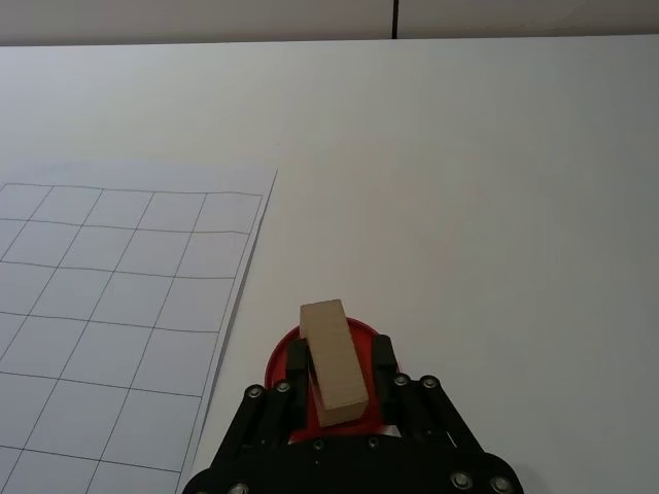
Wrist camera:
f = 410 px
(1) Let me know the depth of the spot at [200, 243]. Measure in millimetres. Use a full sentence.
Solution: Along the camera's viewing axis, the spot at [200, 243] is 255 millimetres out.
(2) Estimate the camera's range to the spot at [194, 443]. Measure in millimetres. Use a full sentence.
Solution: Relative to the camera, the spot at [194, 443] sits at a depth of 189 millimetres.
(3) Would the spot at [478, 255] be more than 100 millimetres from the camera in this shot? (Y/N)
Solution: Y.
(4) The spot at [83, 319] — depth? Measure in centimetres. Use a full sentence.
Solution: From where the picture was taken, the spot at [83, 319] is about 23.0 centimetres away.
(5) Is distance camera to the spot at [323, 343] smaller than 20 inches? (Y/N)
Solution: Y.
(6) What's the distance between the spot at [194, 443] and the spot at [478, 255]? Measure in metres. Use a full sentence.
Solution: The distance separating the spot at [194, 443] and the spot at [478, 255] is roughly 0.181 metres.
